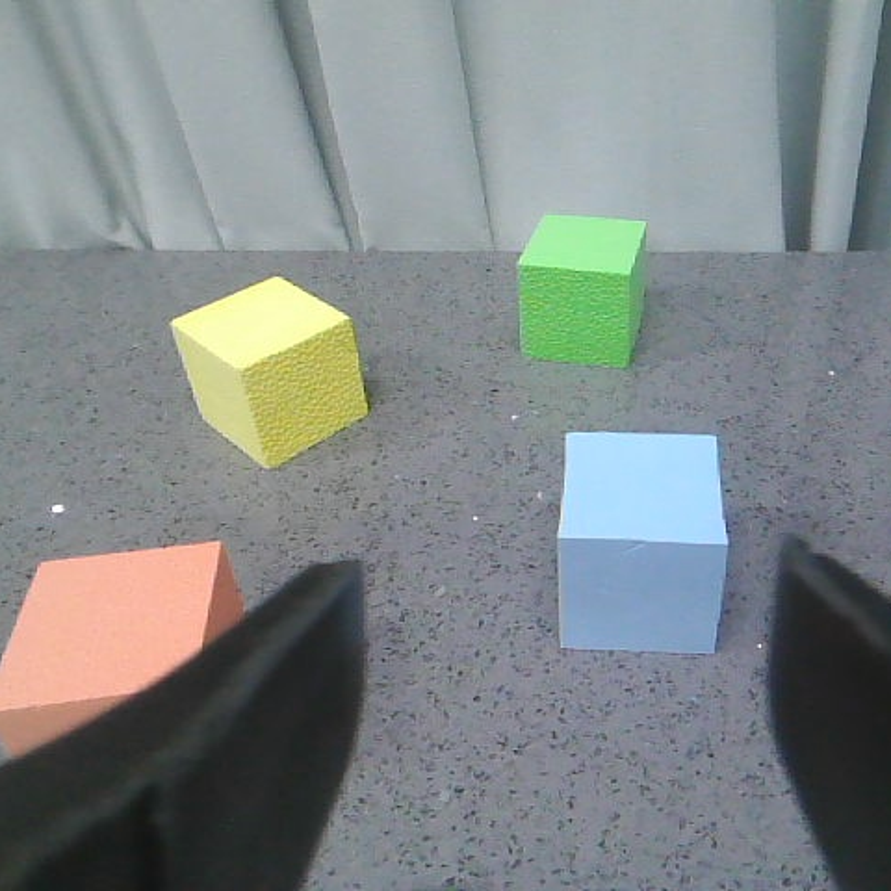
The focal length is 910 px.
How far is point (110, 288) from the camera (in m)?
0.586
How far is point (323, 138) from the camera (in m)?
0.585
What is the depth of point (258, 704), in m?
0.081
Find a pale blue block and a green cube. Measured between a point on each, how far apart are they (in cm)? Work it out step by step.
Pale blue block: pixel (641, 539), depth ≈ 31.6 cm
Green cube: pixel (583, 270), depth ≈ 47.0 cm
Difference across the image ≈ 11.7 cm
Depth difference = 47.0 - 31.6 = 15.4 cm
Distance = sqrt(difference across the image^2 + depth difference^2) = sqrt(11.7^2 + 15.4^2) = 19.3 cm
